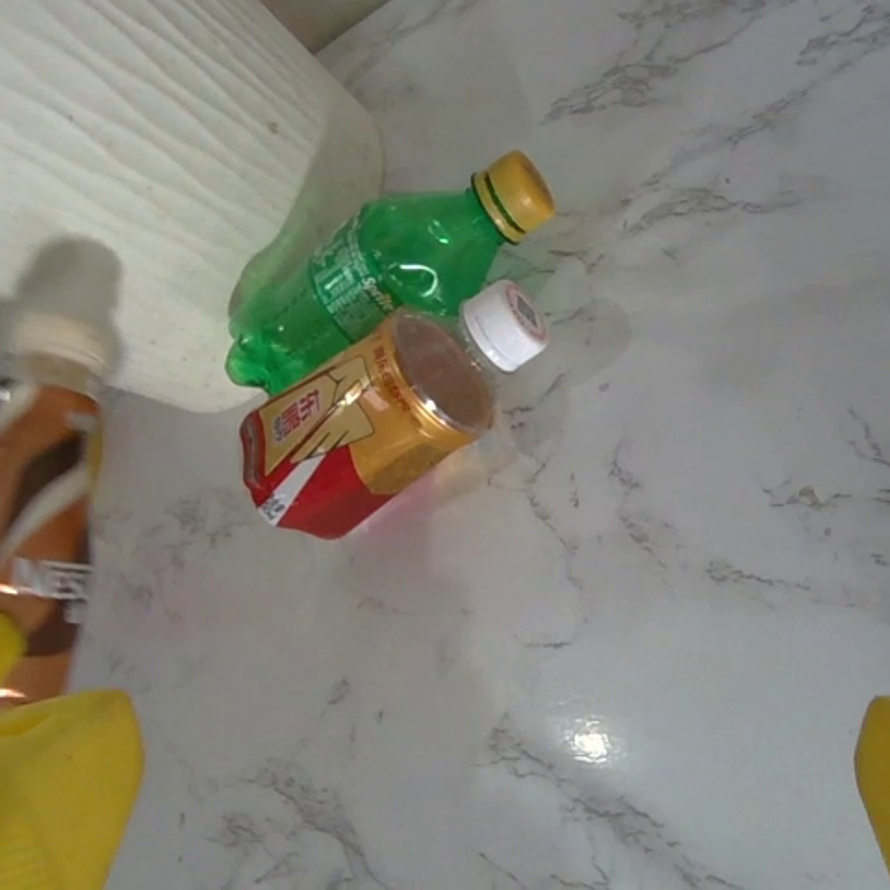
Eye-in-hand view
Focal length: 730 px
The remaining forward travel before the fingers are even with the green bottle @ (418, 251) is 0.22 m.
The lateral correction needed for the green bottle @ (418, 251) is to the left.
